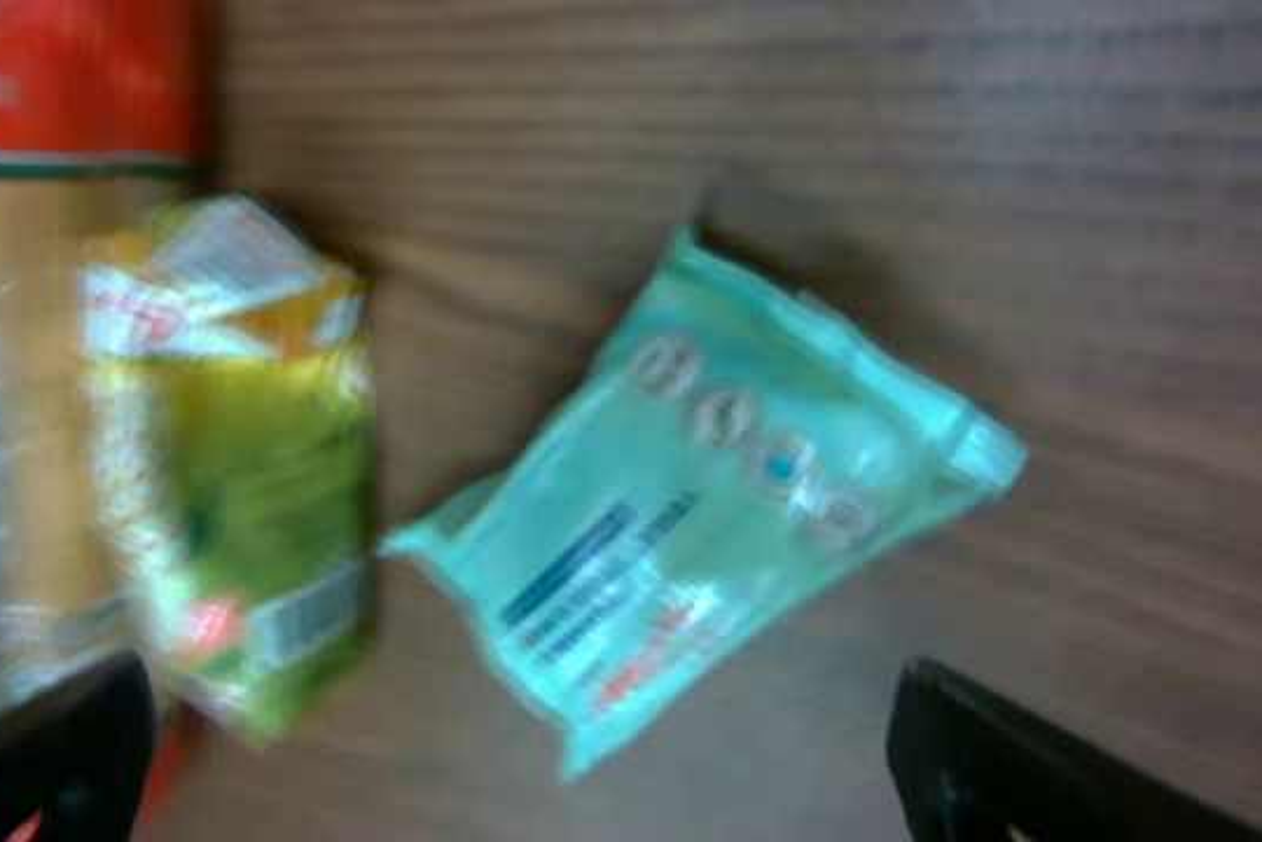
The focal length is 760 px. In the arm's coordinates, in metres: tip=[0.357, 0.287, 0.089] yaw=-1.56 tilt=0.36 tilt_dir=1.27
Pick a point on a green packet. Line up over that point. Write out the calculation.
Green packet: pixel (234, 489)
Spot straight below the gripper: (630, 490)
Gap right in the image ~ -0.097 m
Gap up in the image ~ -0.012 m
Image right, in the arm's axes = (cos(yaw), sin(yaw)) = (cos(-1.56), sin(-1.56)) = (0.011, -1.000)
Image up, in the arm's axes = (-sin(yaw), cos(yaw)) = (1.000, 0.011)
Move = gap right * image right + gap up * image up = -0.097 * (0.011, -1.000) + (-0.012) * (1.000, 0.011) = (-0.013, 0.097) m
New position = tip + move = (0.357, 0.287) + (-0.013, 0.097) = (0.344, 0.384) m
Distance to move = sqrt((-0.013)**2 + 0.097**2) = 0.098 m
Lined up to begin with (within 0.02 m)? 0.098 >= 0.02, so no
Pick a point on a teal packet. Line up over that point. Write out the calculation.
Teal packet: pixel (716, 506)
Spot straight below the gripper: (630, 490)
Gap right in the image ~ 0.017 m
Gap up in the image ~ -0.001 m
Image right, in the arm's axes = (cos(yaw), sin(yaw)) = (cos(-1.56), sin(-1.56)) = (0.011, -1.000)
Image up, in the arm's axes = (-sin(yaw), cos(yaw)) = (1.000, 0.011)
Move = gap right * image right + gap up * image up = 0.017 * (0.011, -1.000) + (-0.001) * (1.000, 0.011) = (-0.001, -0.017) m
New position = tip + move = (0.357, 0.287) + (-0.001, -0.017) = (0.356, 0.270) m
Distance to move = sqrt((-0.001)**2 + (-0.017)**2) = 0.017 m
Lined up to begin with (within 0.02 m)? 0.017 < 0.02, so yes
